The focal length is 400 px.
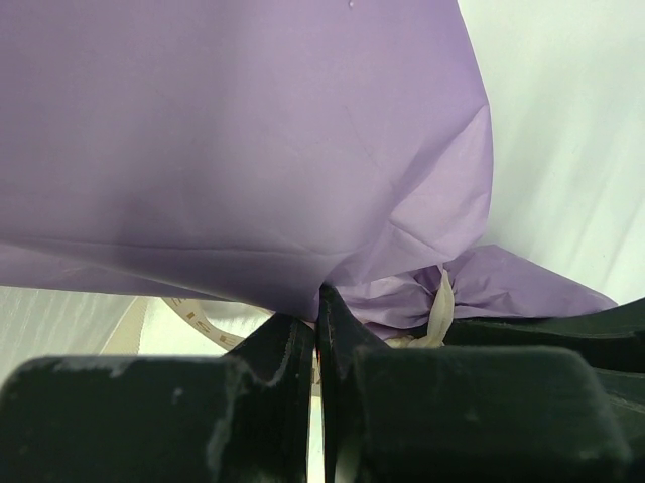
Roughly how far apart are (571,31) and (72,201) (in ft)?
0.99

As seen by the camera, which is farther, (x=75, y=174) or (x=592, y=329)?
(x=592, y=329)

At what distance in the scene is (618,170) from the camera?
32.4 cm

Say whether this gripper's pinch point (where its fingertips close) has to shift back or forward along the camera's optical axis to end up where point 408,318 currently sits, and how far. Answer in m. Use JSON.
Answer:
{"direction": "forward", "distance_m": 0.025}

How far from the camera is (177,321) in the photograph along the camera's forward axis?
0.588 ft

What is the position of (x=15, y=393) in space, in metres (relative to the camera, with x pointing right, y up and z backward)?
(-0.025, -0.012, -0.032)

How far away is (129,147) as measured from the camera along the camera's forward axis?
13.1 centimetres

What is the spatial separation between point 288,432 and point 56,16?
13.2 cm

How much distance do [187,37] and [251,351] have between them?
10.3 cm

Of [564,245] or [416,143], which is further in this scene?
[564,245]

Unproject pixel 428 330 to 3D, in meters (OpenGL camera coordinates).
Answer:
(0.045, -0.037, -0.169)

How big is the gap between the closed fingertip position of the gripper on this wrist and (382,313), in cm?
3.8

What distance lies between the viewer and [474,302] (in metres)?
0.19

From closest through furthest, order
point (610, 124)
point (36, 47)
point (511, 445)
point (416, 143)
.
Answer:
point (511, 445) < point (36, 47) < point (416, 143) < point (610, 124)

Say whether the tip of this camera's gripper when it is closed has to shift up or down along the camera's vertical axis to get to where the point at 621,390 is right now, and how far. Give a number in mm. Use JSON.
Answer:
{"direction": "down", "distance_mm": 31}

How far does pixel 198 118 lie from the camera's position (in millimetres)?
133

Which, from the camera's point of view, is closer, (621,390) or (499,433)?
(499,433)

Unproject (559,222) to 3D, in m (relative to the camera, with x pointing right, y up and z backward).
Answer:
(0.181, 0.016, -0.300)

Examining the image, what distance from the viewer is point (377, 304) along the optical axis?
172 mm

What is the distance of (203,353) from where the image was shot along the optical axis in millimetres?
187

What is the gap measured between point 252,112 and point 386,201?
6.2 cm

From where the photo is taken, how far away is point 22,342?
149 mm

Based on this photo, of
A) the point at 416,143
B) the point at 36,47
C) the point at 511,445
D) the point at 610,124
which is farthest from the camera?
the point at 610,124

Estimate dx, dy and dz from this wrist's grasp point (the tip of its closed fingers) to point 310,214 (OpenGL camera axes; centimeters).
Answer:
(-0.1, 2.9, 0.0)

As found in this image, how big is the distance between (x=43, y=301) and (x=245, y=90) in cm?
11.0

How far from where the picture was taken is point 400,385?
1.27 inches

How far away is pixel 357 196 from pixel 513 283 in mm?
103
